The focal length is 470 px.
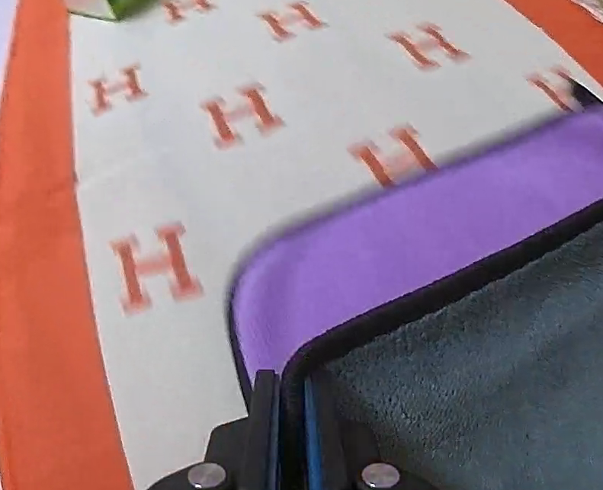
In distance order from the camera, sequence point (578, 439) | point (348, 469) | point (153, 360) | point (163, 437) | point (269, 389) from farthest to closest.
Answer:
point (153, 360)
point (163, 437)
point (578, 439)
point (269, 389)
point (348, 469)

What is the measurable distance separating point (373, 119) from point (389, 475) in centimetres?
23.9

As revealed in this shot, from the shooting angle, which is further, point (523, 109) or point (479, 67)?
point (479, 67)

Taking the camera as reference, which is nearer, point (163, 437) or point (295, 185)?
point (163, 437)

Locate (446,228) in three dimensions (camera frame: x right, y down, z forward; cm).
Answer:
(7.4, -0.9, 23.2)

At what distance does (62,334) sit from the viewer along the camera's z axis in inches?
9.11

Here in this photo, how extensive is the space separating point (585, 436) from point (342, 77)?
0.851ft

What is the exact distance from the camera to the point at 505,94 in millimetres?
286

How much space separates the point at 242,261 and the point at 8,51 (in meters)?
0.398

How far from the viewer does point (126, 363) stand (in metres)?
0.219

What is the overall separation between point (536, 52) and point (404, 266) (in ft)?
0.726

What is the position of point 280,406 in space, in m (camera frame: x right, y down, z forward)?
(-0.005, 0.040, 0.111)

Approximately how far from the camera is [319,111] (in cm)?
29.1

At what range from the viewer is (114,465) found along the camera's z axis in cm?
19.3

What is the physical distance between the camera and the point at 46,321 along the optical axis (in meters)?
0.236

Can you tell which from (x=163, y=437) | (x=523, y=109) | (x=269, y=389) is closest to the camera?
(x=269, y=389)

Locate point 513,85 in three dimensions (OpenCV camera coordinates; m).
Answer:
(0.147, -0.111, 0.289)

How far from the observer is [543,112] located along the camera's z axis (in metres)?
0.275

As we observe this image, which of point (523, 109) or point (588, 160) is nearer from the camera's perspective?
point (588, 160)

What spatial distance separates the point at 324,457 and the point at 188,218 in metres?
0.197

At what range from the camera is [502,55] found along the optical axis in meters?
0.306

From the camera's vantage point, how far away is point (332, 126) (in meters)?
0.284

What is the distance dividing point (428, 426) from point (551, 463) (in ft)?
0.191
